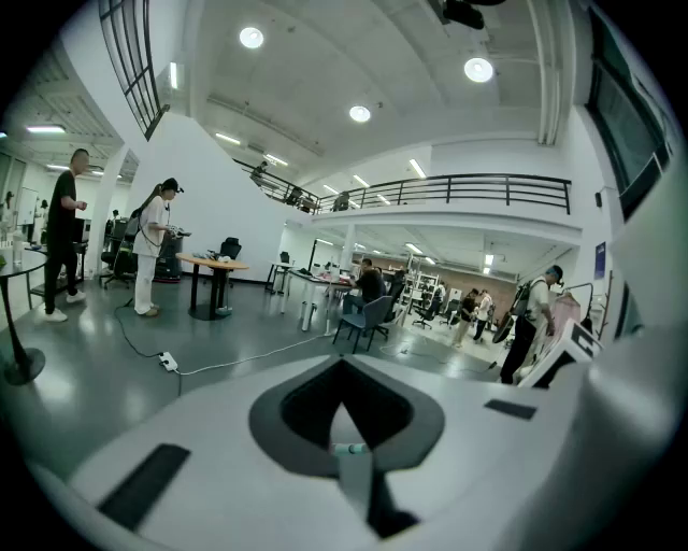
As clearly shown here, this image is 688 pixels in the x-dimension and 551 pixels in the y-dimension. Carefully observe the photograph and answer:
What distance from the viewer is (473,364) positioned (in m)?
2.09

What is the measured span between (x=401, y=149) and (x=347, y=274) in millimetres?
3985

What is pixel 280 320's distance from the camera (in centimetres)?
235.0

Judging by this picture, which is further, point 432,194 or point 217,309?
point 432,194

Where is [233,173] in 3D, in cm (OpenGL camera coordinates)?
(-261.5, 240.7, -301.9)

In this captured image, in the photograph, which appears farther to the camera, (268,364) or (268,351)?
(268,351)

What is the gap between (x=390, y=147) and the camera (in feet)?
12.91

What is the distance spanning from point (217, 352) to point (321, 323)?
1.69 metres

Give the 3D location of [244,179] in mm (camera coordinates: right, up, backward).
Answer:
(-2452, 2367, -3264)

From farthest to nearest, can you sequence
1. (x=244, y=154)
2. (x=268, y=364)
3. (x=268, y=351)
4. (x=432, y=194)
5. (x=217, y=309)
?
(x=244, y=154) > (x=432, y=194) > (x=217, y=309) > (x=268, y=351) > (x=268, y=364)

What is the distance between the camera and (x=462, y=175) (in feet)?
9.60

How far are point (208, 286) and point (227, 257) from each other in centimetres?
159.4

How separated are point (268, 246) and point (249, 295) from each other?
1.62m

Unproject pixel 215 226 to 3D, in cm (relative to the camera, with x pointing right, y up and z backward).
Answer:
(-289.5, 110.2, -299.6)

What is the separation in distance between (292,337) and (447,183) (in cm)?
445.6

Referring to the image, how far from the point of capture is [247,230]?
11.895ft

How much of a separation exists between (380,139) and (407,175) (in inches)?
62.30

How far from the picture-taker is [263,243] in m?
4.03

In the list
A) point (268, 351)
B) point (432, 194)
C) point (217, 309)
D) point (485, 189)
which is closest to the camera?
point (268, 351)

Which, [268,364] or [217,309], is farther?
[217,309]

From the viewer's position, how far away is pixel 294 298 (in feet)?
12.25

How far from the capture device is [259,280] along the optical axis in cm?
410.3

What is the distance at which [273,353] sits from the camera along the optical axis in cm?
149.3
